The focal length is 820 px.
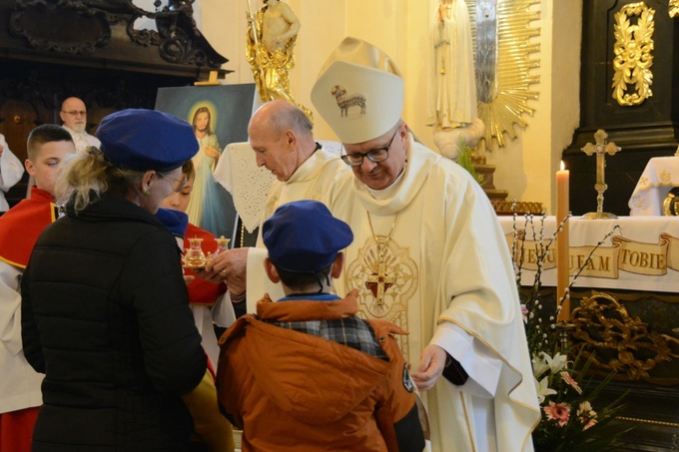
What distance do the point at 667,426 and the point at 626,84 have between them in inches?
243

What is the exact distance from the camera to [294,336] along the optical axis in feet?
5.60

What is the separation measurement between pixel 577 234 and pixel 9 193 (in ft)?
18.1

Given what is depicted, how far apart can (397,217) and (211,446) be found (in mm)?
934

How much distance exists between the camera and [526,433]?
2395mm

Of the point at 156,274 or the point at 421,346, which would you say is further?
the point at 421,346

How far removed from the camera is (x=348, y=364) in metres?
1.68

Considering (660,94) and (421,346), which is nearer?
(421,346)

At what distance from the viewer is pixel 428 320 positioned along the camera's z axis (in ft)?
8.26

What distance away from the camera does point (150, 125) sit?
190 cm

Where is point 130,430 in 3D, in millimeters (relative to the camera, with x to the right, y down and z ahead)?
(-474, 464, 1851)

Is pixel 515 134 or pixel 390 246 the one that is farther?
pixel 515 134

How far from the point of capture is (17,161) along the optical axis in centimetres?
732

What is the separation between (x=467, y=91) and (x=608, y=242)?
5254 millimetres

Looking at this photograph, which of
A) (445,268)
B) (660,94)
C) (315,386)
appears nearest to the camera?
(315,386)

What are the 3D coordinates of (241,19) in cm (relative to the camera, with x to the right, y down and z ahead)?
(-123, -259, 1018)

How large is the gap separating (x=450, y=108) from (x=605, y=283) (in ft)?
17.5

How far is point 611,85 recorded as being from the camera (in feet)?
32.0

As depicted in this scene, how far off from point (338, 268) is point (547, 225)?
3529mm

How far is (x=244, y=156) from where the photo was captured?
5413mm

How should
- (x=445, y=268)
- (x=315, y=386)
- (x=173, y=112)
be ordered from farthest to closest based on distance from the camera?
(x=173, y=112) → (x=445, y=268) → (x=315, y=386)

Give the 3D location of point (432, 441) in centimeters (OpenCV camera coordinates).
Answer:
(28, 64, 244)

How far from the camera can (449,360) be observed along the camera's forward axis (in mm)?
2189
